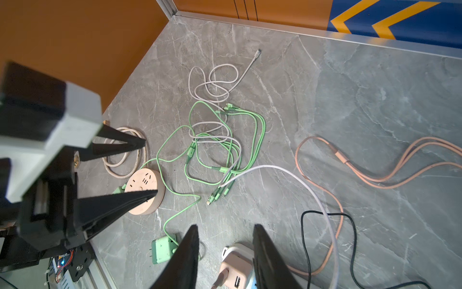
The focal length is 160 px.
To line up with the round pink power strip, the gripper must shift left.
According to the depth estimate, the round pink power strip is 39.1 cm from the camera.
